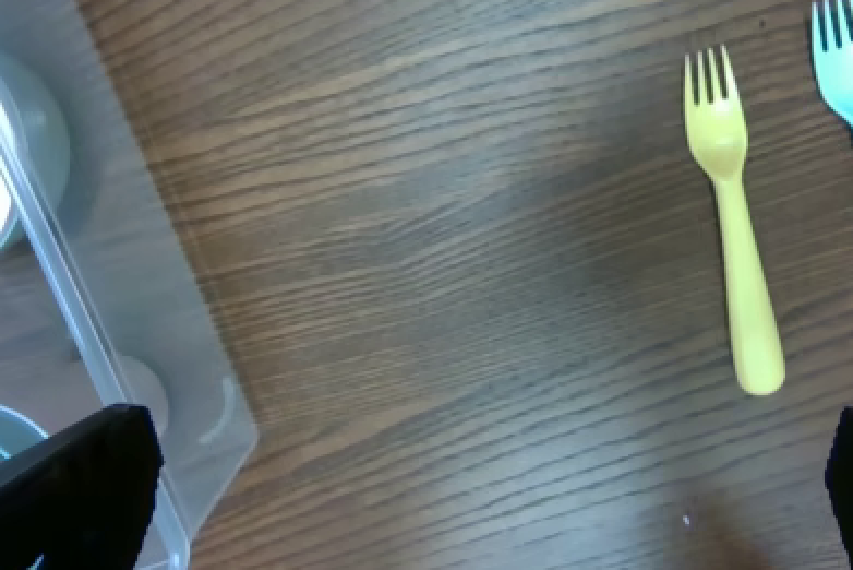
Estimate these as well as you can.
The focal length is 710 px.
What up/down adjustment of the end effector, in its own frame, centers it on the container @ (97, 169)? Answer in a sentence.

The gripper's vertical error to the container @ (97, 169), expressed in its own frame, is 5.1 cm down.

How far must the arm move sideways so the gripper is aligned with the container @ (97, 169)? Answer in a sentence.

The TCP must translate sideways to align with the container @ (97, 169), by 17.2 cm left.

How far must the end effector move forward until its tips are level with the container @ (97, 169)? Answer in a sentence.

The remaining forward travel before the fingers are even with the container @ (97, 169) is 21.3 cm.

